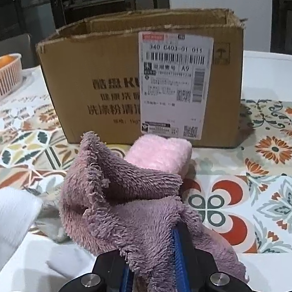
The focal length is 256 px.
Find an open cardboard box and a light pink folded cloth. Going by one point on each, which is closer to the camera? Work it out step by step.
Open cardboard box: pixel (145, 76), depth ≈ 25.9 cm
Light pink folded cloth: pixel (161, 155), depth ≈ 22.8 cm
Depths: 22.8 < 25.9
Answer: light pink folded cloth
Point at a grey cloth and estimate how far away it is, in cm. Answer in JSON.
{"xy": [53, 225], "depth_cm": 22.5}
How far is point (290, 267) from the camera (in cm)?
18.1
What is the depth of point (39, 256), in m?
0.214
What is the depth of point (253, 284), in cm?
17.5
